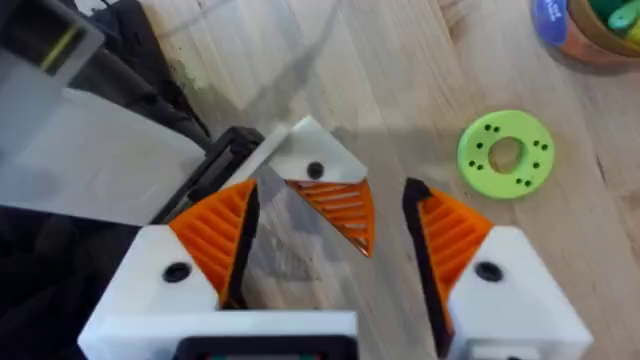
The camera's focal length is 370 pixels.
[INFO] the green disc at (505,152) physical width: 0.085 m
[INFO] camera-to-bucket at (590,25) distance: 0.271 m
